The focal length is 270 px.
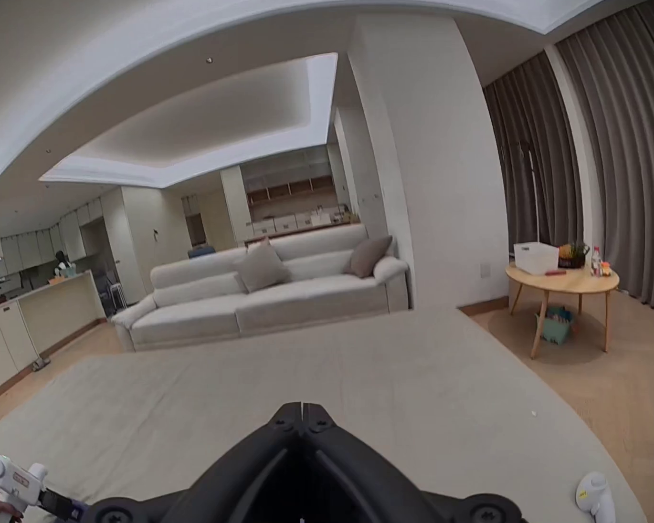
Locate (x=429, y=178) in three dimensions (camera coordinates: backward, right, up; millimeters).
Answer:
(-1705, 688, 559)

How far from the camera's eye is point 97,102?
4.892ft

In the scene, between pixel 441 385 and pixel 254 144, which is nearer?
pixel 441 385

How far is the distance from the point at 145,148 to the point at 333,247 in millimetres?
3630

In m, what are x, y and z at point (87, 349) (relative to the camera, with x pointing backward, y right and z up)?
(-2.451, -3.076, -1.052)

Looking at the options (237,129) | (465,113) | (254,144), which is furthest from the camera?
(254,144)

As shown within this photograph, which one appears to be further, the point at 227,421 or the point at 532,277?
the point at 532,277

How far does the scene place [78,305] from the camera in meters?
3.122

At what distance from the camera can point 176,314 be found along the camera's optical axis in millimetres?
2125

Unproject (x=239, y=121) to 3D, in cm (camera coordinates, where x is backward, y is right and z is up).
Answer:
(-387.1, -133.2, 227.9)

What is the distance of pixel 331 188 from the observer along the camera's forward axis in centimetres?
589.1

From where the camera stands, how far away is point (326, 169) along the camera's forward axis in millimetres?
5810

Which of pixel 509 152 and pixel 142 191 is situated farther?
pixel 142 191

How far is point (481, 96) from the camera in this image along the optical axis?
1599 mm

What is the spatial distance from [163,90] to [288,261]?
6.567 ft

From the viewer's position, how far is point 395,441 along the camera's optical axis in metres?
0.446

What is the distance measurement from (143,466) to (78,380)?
0.855 meters

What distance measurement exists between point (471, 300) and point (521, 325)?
1.398 ft

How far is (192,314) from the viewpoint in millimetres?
2072

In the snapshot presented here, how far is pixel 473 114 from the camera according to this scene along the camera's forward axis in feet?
5.335

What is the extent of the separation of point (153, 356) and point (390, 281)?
1.562m

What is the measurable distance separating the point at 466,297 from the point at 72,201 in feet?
20.495

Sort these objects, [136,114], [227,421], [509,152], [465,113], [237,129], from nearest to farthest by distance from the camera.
[227,421] → [465,113] → [136,114] → [509,152] → [237,129]
